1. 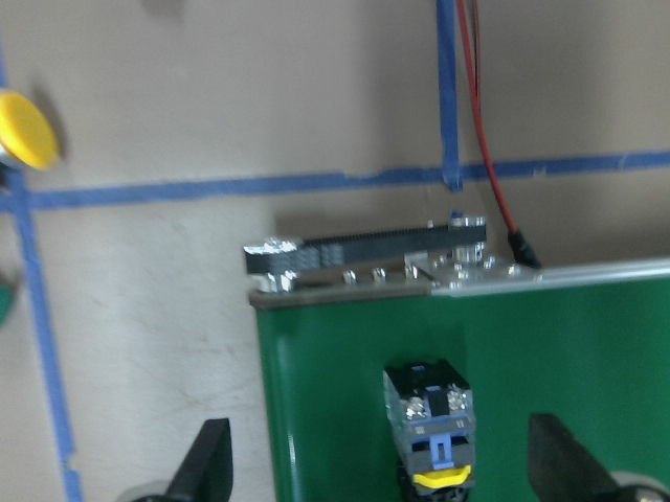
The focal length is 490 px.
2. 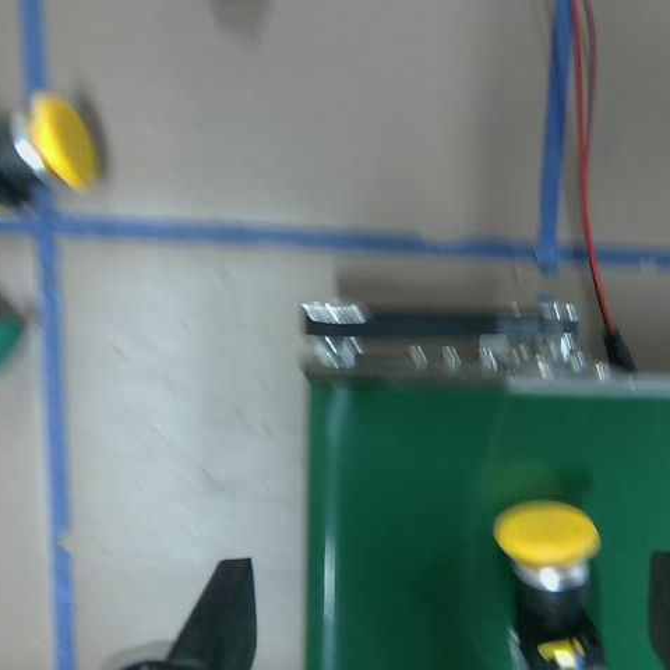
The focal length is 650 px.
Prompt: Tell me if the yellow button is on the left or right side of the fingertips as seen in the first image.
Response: Left

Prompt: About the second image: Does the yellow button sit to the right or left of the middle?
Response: Right

